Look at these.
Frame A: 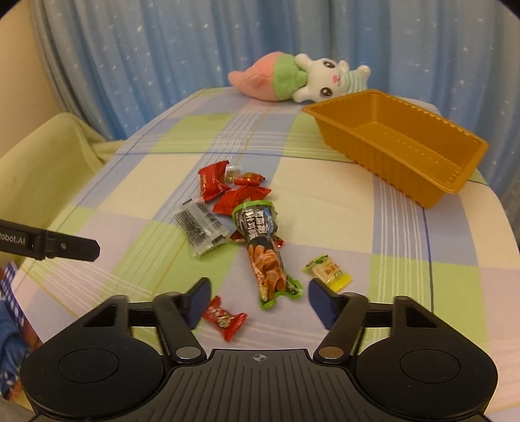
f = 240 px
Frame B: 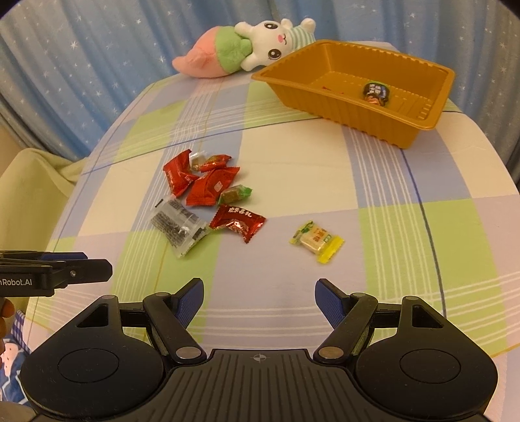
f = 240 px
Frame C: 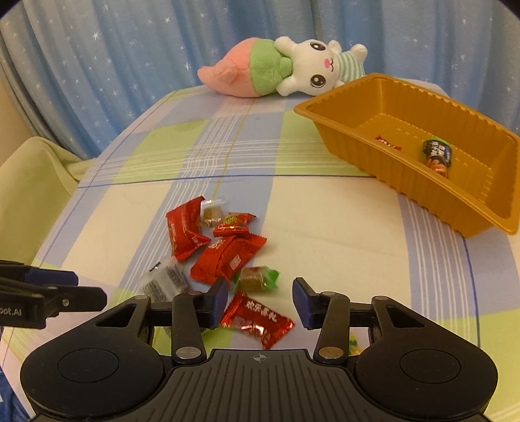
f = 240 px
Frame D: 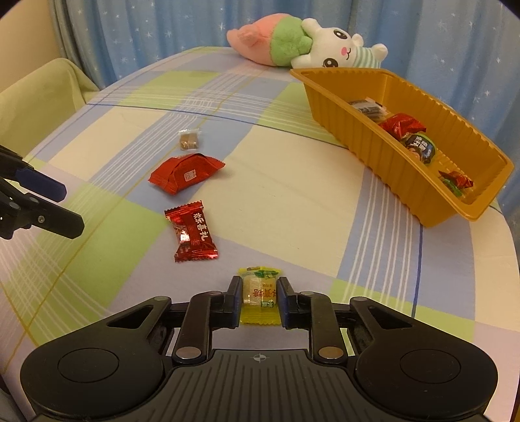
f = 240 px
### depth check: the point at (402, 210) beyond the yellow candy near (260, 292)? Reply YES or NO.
YES

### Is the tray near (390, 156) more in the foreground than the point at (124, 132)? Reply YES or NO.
YES

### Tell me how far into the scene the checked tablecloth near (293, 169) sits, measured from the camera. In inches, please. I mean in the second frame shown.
11.5 in

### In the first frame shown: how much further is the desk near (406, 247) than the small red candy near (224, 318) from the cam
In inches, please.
1.5 in

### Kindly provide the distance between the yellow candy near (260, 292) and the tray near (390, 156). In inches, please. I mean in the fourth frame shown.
6.7 in

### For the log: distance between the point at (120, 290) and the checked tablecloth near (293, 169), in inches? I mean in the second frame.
10.4 in

